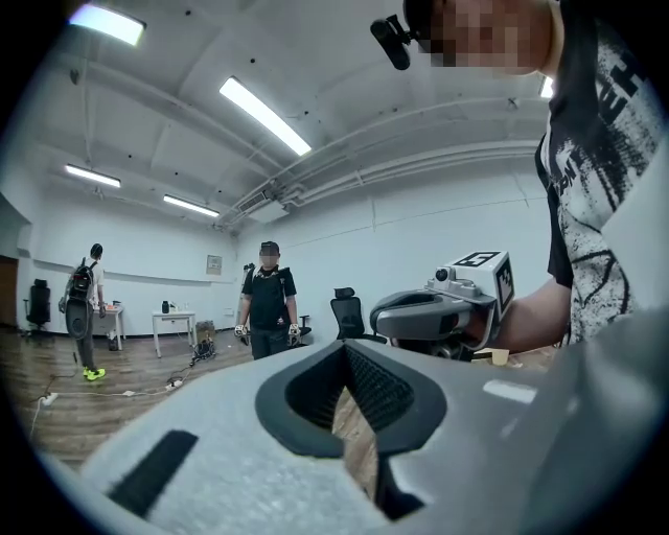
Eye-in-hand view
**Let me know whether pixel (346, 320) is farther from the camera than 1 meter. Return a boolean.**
True

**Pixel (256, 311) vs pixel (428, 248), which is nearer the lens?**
Pixel (256, 311).

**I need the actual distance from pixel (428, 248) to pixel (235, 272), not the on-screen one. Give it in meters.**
Around 6.11 meters.

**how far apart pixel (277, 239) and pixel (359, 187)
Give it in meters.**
Around 2.59 meters.

